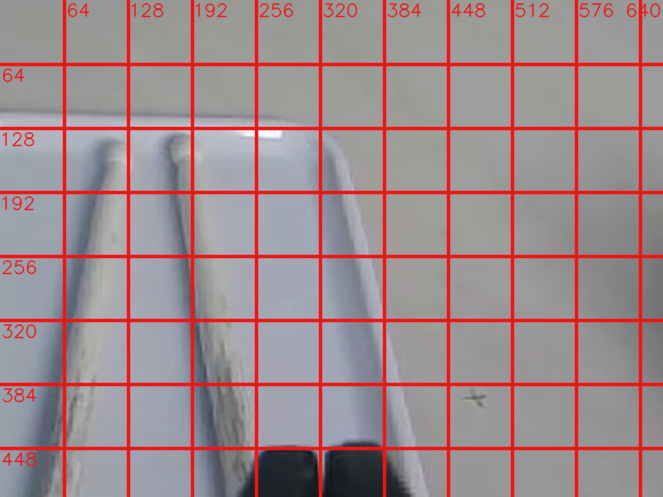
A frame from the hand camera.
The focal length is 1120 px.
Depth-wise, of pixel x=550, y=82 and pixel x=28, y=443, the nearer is pixel x=28, y=443.
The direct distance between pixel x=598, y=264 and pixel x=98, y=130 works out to 25.1 centimetres.
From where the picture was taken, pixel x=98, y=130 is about 54.7 centimetres away.
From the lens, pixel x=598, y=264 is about 54.3 centimetres away.
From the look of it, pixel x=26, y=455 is 41.8 centimetres from the camera.
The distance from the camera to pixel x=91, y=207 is 51.3 centimetres.
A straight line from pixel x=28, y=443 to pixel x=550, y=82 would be 36.8 centimetres long.
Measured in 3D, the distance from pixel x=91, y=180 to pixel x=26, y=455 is 15.4 centimetres.
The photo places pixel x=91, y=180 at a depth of 52.7 centimetres.
